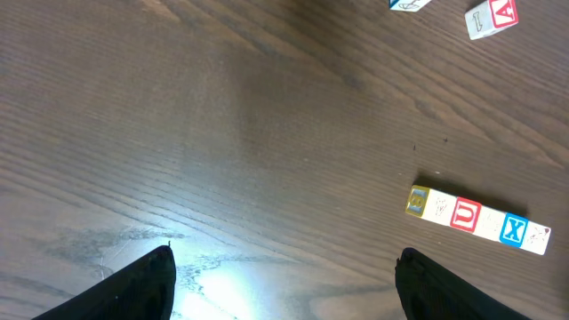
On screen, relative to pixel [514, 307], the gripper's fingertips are higher.
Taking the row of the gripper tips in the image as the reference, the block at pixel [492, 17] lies above it.
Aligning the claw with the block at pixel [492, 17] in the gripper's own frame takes 0.20 m right and 0.08 m up.
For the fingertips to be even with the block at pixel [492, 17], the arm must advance 0.24 m.
